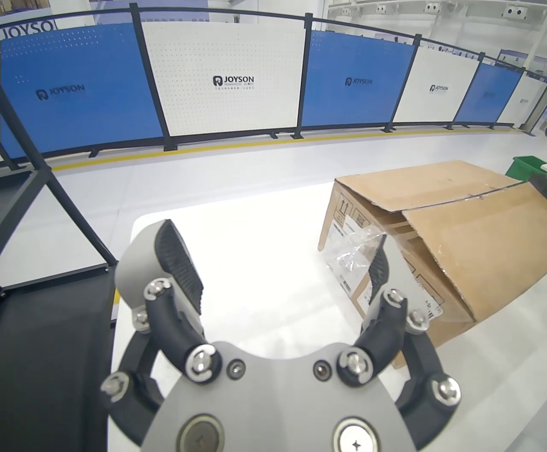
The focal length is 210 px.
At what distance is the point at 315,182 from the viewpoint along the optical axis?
1846 mm

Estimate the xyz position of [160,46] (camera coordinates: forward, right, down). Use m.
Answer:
(1.652, -1.016, -1.542)

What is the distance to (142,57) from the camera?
1650 mm

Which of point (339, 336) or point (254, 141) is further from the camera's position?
point (254, 141)

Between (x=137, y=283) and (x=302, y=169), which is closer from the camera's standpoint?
(x=137, y=283)

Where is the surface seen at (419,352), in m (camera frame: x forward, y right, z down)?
(0.072, 0.052, 0.047)

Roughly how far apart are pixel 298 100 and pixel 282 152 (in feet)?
2.122

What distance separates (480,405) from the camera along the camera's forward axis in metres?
0.235

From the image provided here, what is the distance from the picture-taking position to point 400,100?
104.16 inches

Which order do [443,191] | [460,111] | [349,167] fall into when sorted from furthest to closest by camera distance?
1. [460,111]
2. [349,167]
3. [443,191]

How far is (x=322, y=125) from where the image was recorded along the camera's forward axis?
2588 mm

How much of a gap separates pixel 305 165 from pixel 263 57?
1128 mm

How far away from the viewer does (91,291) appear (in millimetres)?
564

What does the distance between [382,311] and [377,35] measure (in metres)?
3.131

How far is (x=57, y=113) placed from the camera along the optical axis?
1689mm

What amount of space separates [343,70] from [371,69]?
1.207 ft

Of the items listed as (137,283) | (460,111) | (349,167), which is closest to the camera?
(137,283)

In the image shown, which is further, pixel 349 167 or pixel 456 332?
pixel 349 167

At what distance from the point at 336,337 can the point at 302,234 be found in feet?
0.696

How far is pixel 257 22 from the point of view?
1.784 m

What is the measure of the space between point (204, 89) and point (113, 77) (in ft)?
2.525

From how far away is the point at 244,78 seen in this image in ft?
6.624

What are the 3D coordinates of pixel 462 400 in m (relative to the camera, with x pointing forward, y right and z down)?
(0.242, 0.246, 0.233)
